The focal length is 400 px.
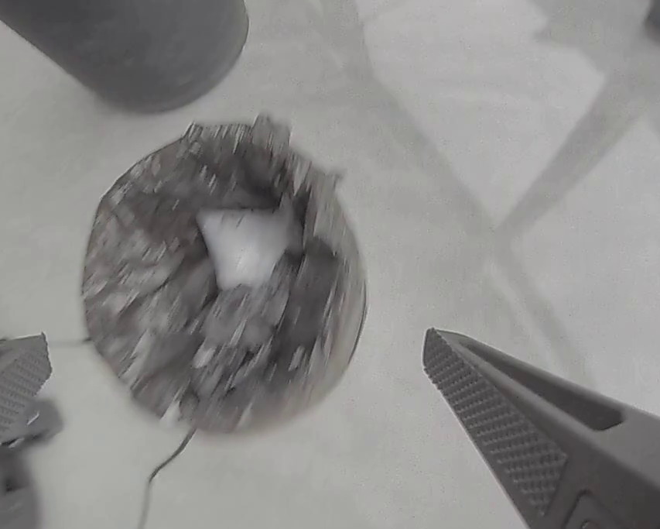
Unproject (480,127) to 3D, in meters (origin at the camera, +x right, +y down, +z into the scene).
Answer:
(0.197, -0.162, 0.494)

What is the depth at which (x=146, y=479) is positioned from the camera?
1.648ft

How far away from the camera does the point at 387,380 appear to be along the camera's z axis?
1.587 ft

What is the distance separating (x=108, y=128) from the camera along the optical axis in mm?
617

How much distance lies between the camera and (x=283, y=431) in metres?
0.50

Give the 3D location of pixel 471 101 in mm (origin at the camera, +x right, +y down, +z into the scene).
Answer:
(194, -199, 500)

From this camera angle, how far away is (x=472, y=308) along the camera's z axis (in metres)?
0.47

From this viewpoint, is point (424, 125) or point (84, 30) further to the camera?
point (424, 125)

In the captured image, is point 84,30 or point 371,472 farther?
point 371,472

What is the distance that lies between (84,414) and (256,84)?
1.870 feet

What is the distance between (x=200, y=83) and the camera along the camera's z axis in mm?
511

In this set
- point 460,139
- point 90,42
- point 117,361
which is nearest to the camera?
point 117,361

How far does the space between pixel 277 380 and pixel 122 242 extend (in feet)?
0.51

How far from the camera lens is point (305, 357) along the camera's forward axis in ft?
0.80

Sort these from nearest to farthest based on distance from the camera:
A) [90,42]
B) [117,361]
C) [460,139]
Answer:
1. [117,361]
2. [90,42]
3. [460,139]

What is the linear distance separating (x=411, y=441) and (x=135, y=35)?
562 mm

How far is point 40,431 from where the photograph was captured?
0.53 metres

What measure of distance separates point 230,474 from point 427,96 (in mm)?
541

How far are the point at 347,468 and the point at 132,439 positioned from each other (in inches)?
11.19

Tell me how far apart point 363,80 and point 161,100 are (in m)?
0.30

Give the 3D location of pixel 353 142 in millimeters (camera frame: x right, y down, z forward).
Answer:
(35, -158, 528)

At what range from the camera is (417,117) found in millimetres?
514
